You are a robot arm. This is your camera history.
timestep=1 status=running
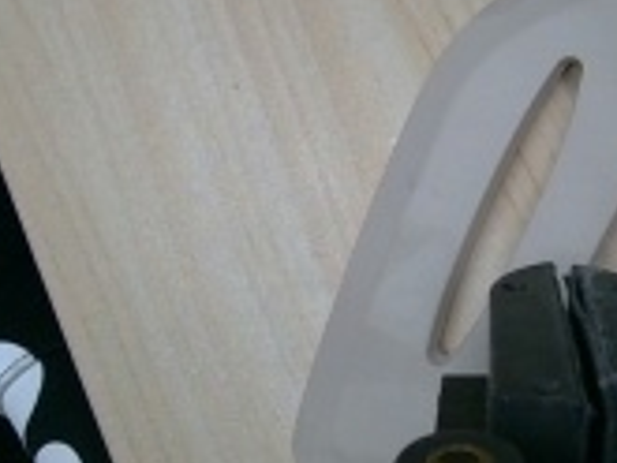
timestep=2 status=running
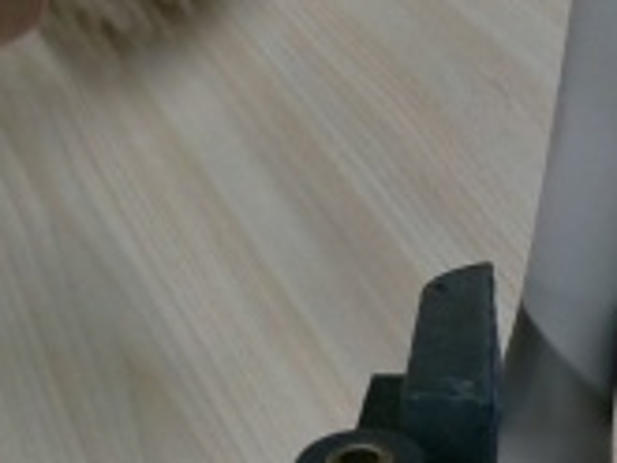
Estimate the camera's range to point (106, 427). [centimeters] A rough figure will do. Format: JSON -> {"estimate_cm": 19}
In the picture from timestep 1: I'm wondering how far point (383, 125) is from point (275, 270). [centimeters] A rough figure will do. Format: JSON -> {"estimate_cm": 3}
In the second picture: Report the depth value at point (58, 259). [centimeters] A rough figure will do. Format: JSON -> {"estimate_cm": 22}
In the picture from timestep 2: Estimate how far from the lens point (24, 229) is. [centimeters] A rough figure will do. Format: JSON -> {"estimate_cm": 23}
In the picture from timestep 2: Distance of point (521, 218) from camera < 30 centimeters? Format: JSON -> {"estimate": true}
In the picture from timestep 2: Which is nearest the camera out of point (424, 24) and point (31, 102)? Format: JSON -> {"estimate": "point (424, 24)"}
